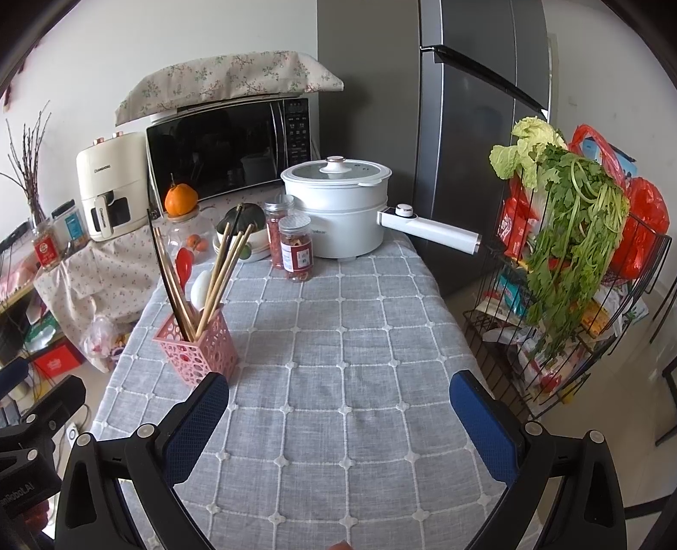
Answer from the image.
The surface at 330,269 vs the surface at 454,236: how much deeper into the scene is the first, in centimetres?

approx. 8.6 cm

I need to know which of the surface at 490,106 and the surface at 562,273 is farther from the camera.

the surface at 490,106

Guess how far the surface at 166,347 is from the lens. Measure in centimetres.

approx. 26.4 cm

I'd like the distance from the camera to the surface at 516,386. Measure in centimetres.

approx. 38.9 cm

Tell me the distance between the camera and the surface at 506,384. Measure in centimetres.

approx. 41.5 cm

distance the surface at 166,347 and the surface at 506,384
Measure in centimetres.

approx. 58.0 cm

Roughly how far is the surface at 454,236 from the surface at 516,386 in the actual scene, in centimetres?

approx. 31.5 cm

